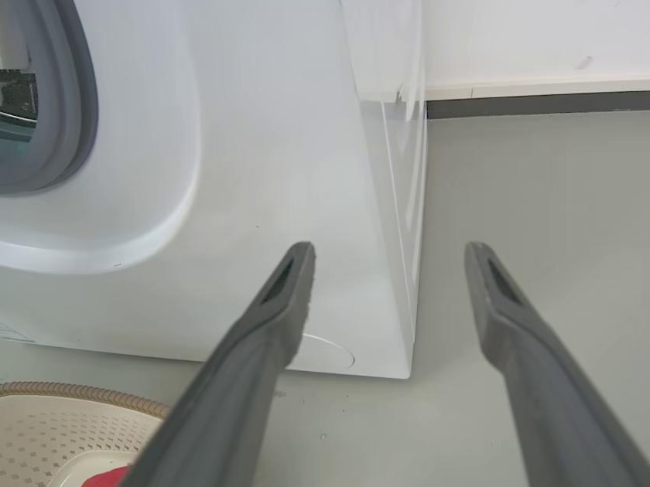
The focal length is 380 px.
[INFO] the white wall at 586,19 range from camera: 58.1 cm
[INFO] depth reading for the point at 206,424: 6.6 cm
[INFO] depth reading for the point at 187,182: 25.3 cm
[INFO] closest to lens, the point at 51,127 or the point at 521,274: the point at 51,127
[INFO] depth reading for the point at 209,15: 15.8 cm
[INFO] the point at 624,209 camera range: 53.1 cm
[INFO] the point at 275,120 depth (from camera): 19.2 cm
